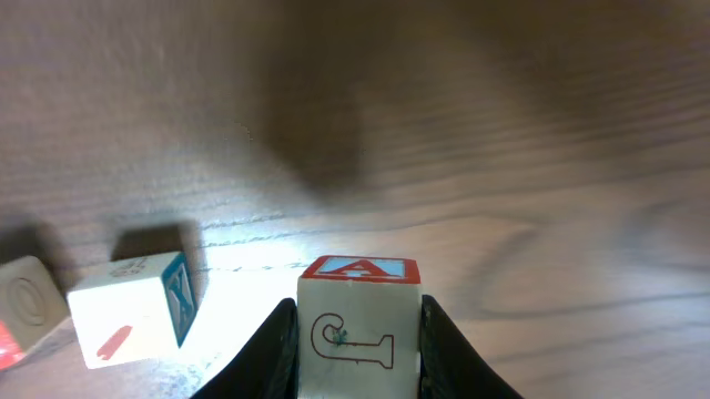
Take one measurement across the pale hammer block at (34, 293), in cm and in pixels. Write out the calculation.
Real size ≈ 3.5 cm
Edge pixels: (34, 257), (34, 348)
Apparent size = 348 - 257 = 91 px
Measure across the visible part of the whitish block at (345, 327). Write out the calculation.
Real size ≈ 2.7 cm
Edge pixels: (300, 327), (417, 327)
Apparent size = 417 - 300 = 117 px
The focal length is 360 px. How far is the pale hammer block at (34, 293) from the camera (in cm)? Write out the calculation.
Distance = focal length · real size / apparent size = 360 · 3.5 / 91 = 13.8 cm
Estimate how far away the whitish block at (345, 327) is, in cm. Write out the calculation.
Distance = focal length · real size / apparent size = 360 · 2.7 / 117 = 8.3 cm
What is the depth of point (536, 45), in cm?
16.4
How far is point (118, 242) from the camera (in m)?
0.15
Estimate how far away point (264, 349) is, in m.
0.07
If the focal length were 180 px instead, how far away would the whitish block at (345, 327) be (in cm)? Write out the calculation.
Distance = focal length · real size / apparent size = 180 · 2.7 / 117 = 4.2 cm
